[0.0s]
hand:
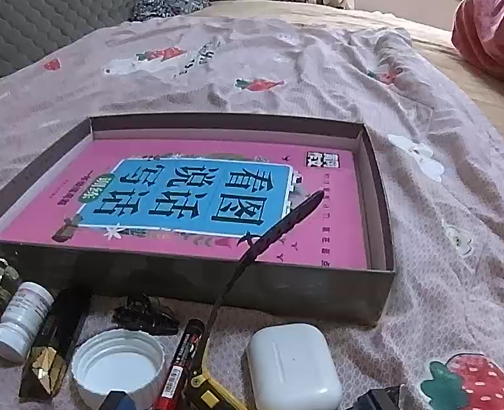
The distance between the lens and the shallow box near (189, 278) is 8.7in.
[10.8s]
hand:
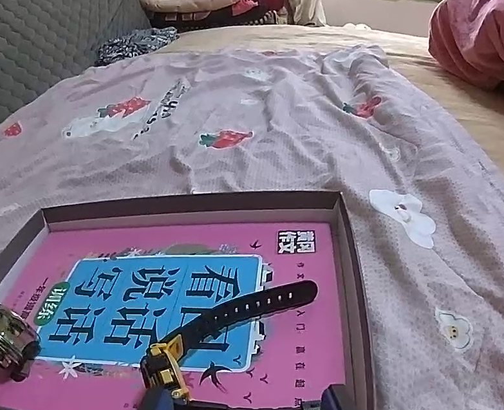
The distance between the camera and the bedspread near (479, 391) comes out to 8.0in.
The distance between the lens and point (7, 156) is 23.4in.
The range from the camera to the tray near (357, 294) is 9.7in.
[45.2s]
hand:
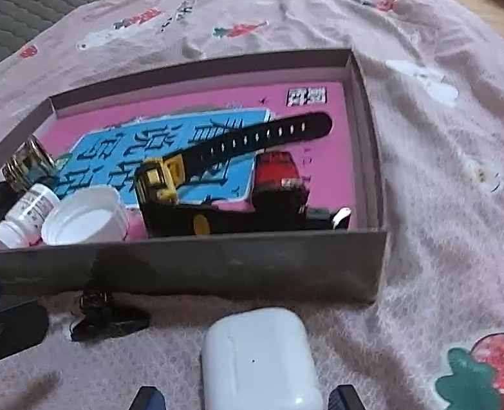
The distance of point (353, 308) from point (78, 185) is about 8.2in.
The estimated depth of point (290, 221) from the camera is 6.5in.
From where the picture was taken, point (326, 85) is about 12.6in away.
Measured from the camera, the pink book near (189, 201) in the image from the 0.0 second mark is 12.5in away.
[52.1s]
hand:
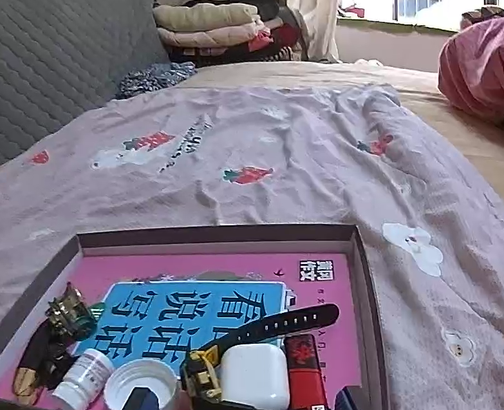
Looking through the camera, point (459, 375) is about 9.5in away.
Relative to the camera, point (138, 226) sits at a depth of 19.2in.
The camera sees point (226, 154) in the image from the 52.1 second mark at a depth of 26.0in.
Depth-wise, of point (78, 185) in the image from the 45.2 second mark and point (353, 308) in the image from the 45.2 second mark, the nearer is point (353, 308) in the image from the 45.2 second mark.
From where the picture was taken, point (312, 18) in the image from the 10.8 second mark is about 92.3in away.
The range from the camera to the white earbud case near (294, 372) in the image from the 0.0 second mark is 7.2in.
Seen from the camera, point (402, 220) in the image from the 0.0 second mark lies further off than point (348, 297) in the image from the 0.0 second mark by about 3.3in.
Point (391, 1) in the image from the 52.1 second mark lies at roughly 120.3in from the camera.
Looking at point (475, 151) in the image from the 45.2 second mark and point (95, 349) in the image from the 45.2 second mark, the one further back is point (475, 151) in the image from the 45.2 second mark.
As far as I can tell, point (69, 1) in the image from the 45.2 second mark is 41.2in from the camera.
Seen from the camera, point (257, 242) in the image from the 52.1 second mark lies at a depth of 15.5in.
